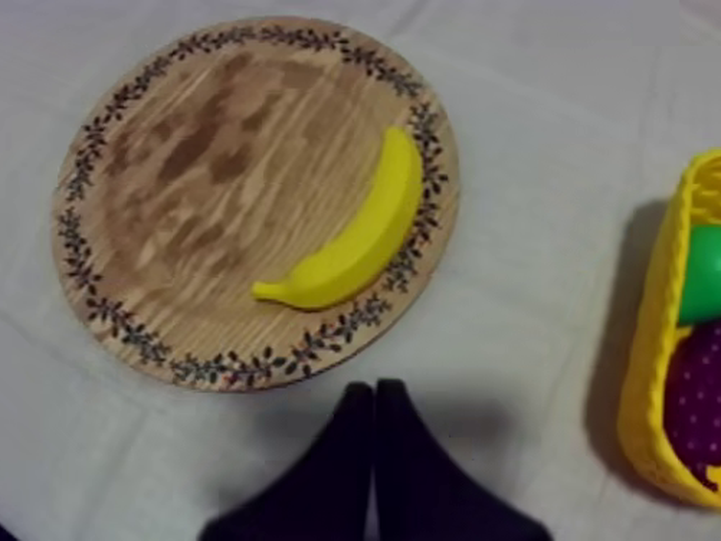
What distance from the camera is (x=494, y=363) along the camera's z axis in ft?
1.135

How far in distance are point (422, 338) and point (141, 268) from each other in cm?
19.9

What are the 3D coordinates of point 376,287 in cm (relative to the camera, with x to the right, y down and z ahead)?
(1.0, 1.0, 35.2)

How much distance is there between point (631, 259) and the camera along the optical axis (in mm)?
367

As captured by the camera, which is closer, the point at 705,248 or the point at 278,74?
the point at 705,248

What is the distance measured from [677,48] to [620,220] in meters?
0.216

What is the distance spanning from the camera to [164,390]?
345mm

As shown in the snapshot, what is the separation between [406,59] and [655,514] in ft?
1.280

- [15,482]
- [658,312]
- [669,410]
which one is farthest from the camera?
[15,482]

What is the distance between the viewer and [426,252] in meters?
0.356

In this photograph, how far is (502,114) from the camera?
41.0 centimetres

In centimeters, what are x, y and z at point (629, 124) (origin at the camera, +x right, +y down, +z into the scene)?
(21.8, -12.0, 40.7)

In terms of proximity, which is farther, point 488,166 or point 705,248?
point 488,166

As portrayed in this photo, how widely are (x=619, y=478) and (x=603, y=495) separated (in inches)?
0.63

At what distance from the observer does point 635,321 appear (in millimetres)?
352

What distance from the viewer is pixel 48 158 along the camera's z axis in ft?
1.354

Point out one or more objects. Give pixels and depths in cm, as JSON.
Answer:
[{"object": "board", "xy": [205, 186], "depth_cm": 39.3}, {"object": "banana", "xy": [360, 233], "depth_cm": 33.2}]

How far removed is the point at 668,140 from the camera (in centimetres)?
40.1
